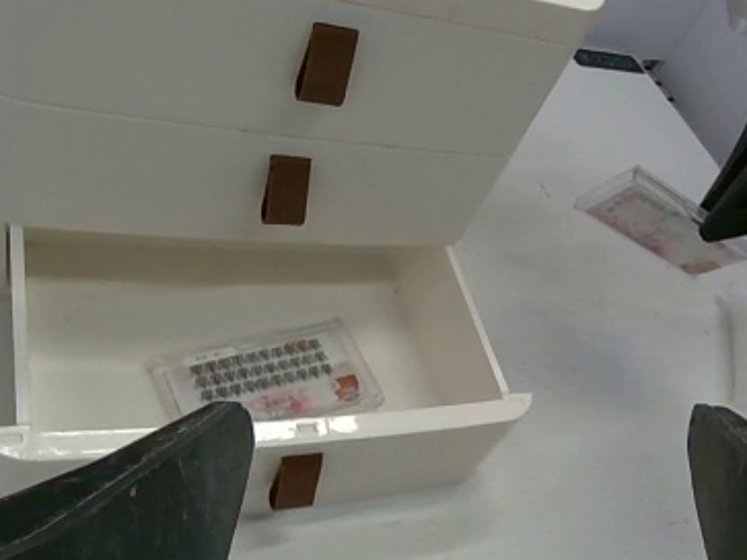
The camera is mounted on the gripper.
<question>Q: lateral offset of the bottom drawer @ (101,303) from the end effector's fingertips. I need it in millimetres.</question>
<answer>Left: 220 millimetres</answer>
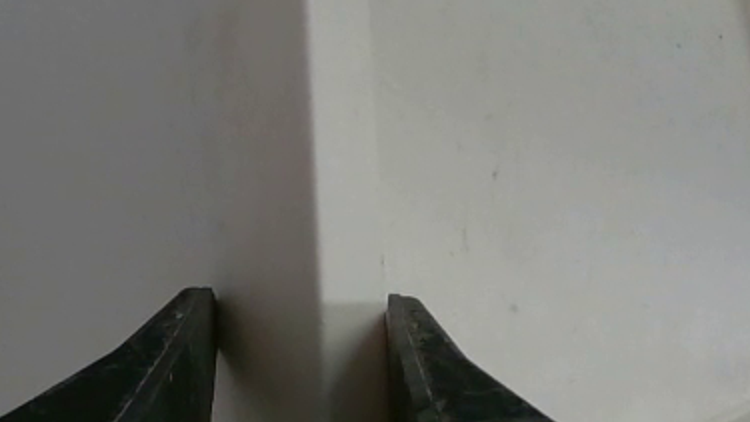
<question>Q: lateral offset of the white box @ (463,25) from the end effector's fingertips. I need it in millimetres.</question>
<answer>Right: 40 millimetres</answer>
